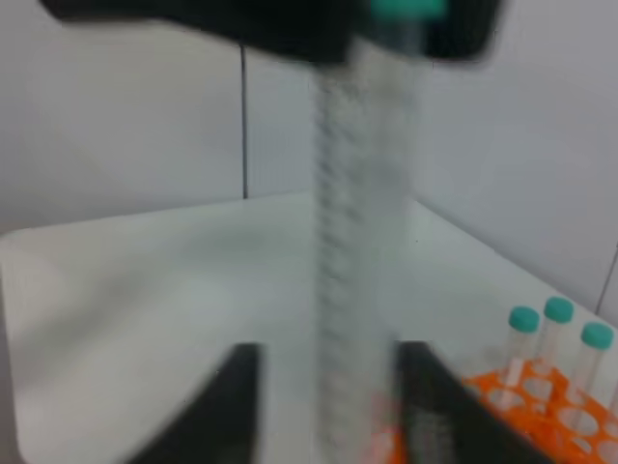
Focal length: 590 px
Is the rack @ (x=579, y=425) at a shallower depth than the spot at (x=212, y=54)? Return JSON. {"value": true}
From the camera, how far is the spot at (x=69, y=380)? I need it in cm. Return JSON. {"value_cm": 51.4}
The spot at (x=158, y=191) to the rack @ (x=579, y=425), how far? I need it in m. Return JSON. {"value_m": 0.608}
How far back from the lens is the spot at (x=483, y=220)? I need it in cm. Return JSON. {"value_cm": 85.8}
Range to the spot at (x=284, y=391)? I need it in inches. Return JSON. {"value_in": 20.6}
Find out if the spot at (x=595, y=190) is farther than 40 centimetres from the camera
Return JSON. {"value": true}
